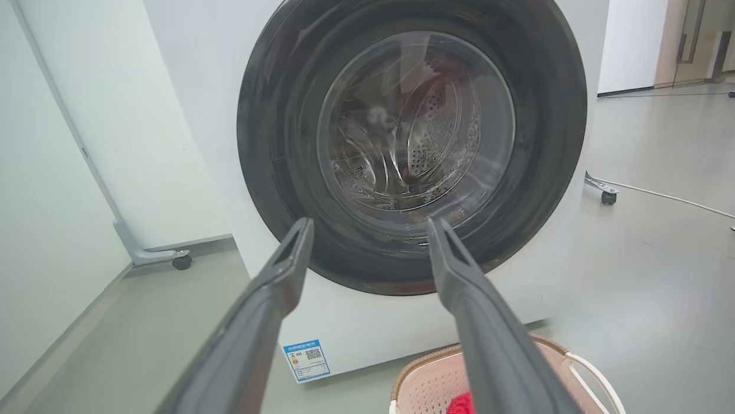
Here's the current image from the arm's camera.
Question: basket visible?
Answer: Yes.

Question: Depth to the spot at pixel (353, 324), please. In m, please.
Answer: Around 0.541 m.

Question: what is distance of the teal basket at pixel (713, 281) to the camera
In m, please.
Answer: Not found.

